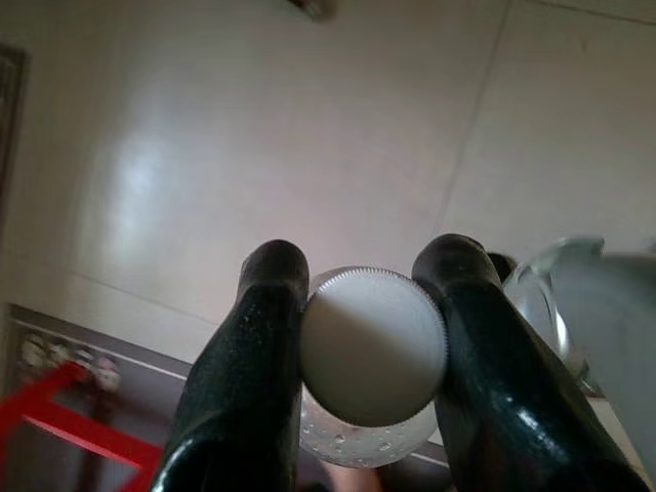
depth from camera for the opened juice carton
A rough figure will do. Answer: not in this picture
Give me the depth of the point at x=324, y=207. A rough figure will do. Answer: 24 in
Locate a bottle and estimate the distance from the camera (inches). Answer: x=372, y=353, 3 in
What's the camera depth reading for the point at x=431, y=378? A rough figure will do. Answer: 3 in
